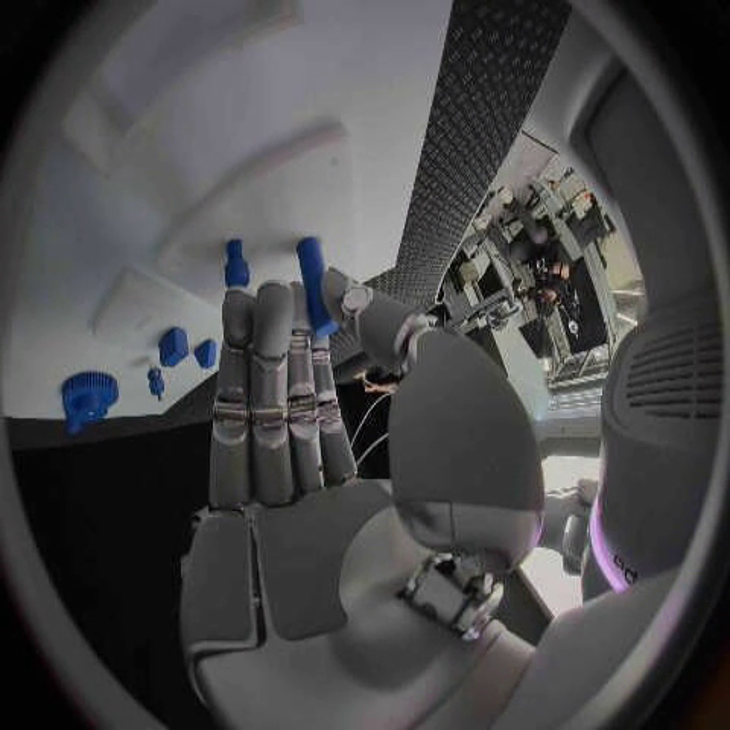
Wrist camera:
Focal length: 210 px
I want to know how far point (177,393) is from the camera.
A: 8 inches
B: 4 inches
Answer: A: 8 inches
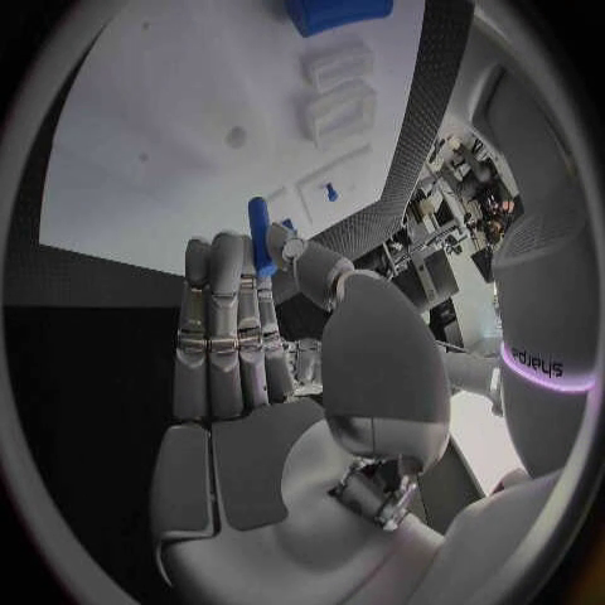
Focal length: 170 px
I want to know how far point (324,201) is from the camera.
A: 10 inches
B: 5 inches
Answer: A: 10 inches
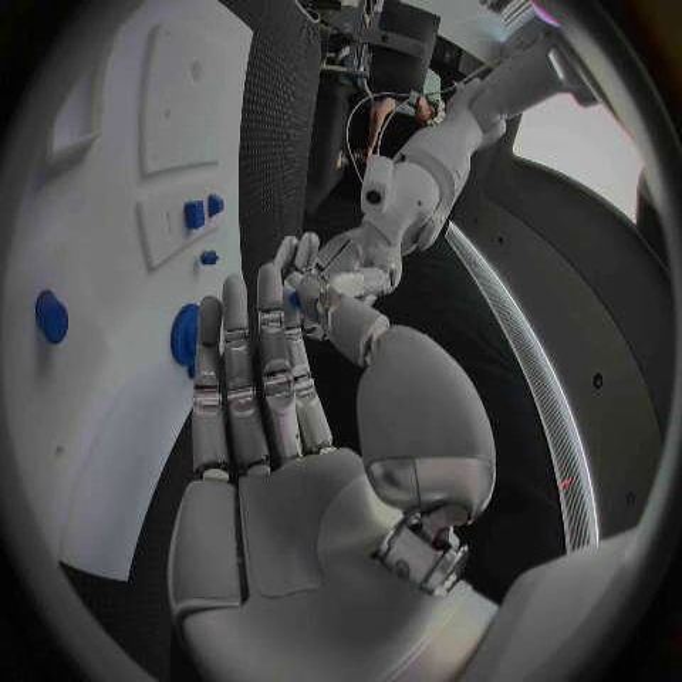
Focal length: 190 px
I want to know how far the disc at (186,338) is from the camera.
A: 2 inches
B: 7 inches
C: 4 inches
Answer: B: 7 inches
